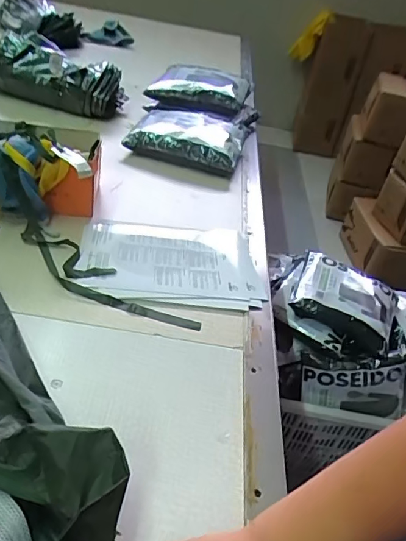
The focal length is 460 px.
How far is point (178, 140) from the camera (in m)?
1.150
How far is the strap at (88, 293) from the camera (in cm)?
74.8
